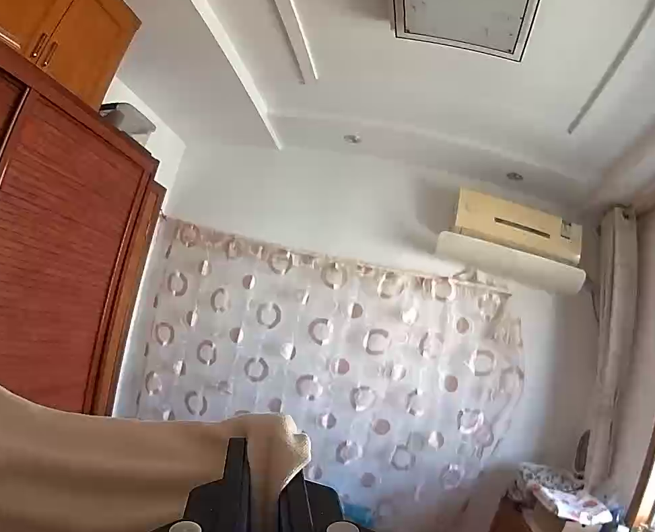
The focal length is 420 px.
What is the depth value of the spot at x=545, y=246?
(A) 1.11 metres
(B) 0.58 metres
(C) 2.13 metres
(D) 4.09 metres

C

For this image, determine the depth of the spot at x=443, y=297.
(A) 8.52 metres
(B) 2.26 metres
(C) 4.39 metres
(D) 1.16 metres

B

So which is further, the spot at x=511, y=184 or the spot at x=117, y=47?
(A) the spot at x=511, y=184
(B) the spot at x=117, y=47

A

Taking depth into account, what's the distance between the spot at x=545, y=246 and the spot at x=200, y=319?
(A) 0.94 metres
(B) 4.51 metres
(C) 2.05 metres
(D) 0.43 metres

C

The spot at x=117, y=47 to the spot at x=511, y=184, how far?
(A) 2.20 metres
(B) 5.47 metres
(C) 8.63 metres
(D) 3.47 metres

A

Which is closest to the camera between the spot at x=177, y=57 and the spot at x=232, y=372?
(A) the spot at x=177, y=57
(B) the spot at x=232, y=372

A

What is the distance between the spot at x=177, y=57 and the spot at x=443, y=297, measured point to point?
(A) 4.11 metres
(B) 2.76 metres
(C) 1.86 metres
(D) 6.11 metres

C

